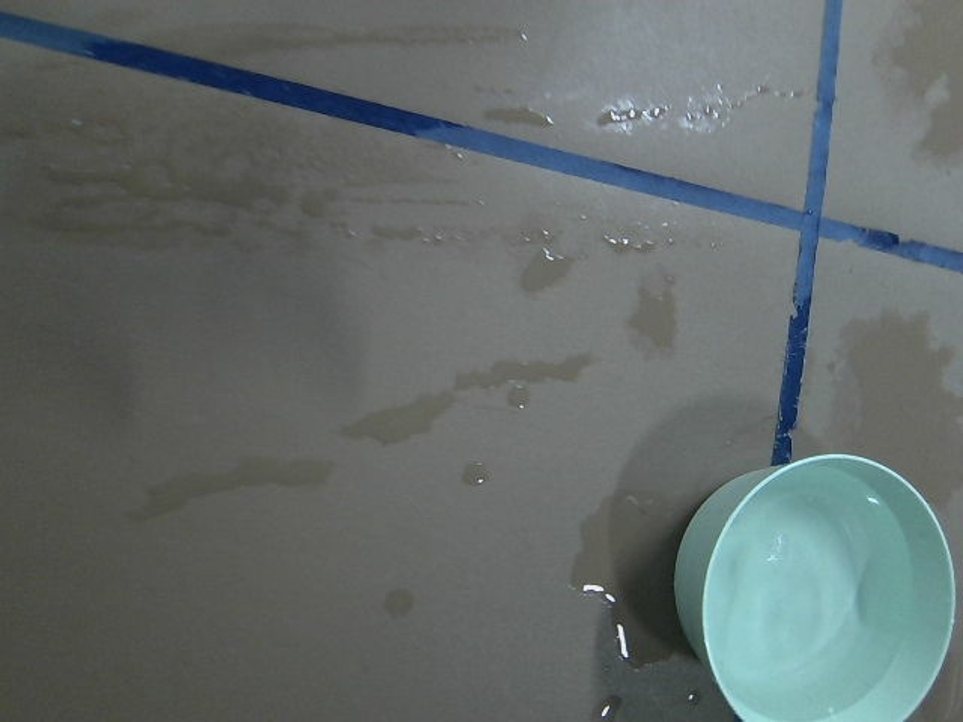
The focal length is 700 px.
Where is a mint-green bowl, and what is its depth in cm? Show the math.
Position in the image: (817, 594)
Opposite edges: (676, 588), (953, 588)
Size in pixels = 953 - 676 = 277 px
Physical size ≈ 11.9 cm
Depth = focal length × physical size / size in pixels = 700 × 11.9 / 277 = 30.1 cm
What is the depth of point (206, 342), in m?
0.27
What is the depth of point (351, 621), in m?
0.28
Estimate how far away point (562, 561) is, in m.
0.30
